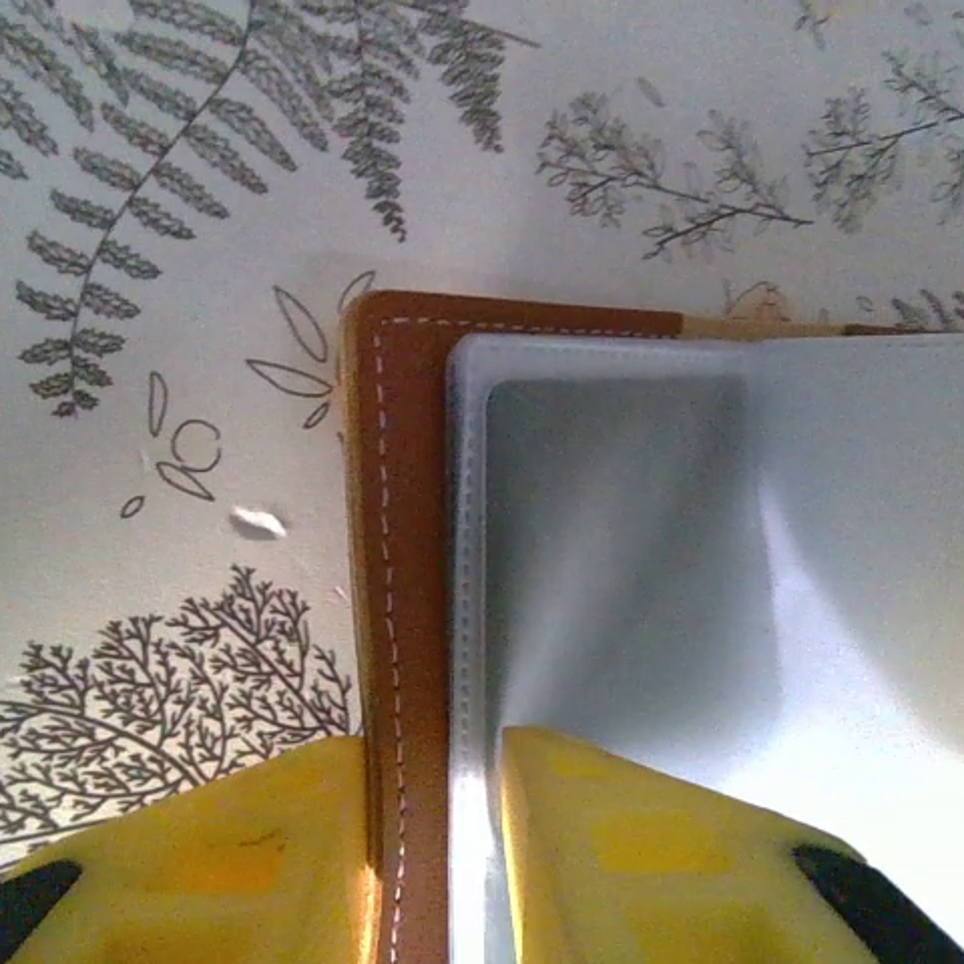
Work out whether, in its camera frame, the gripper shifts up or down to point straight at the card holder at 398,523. Up.
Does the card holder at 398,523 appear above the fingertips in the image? Yes.
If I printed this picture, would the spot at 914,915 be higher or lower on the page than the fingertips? Lower.
